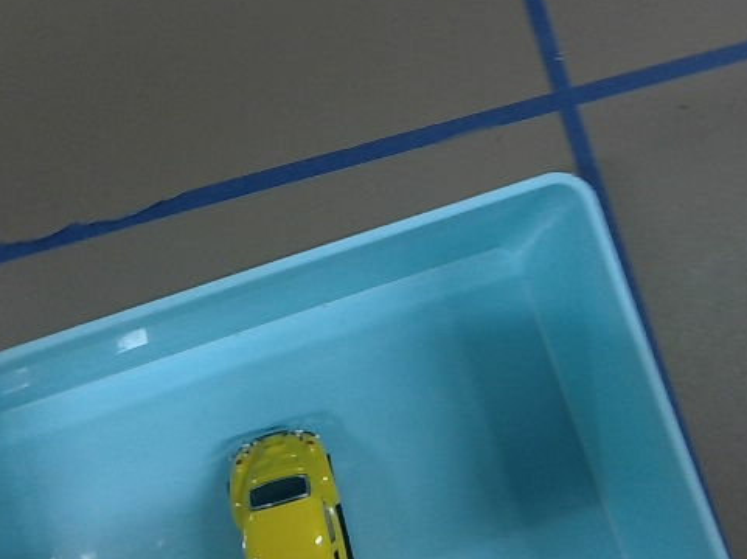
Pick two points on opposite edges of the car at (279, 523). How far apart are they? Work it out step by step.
Actual span ≈ 4.5 cm
Edges: (241, 532), (341, 509)
Span in pixels = √((341 - 241)² + (532 - 509)²) = 103 px
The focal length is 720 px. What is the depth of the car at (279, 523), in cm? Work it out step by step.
Depth = focal length · actual span / span in pixels = 720 · 4.5 / 103 = 31.5 cm
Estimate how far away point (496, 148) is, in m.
0.375
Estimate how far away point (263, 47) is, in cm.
38.8
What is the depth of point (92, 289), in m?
0.364
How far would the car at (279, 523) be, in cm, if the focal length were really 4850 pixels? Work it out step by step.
Depth = focal length · actual span / span in pixels = 4850 · 4.5 / 103 = 211.9 cm
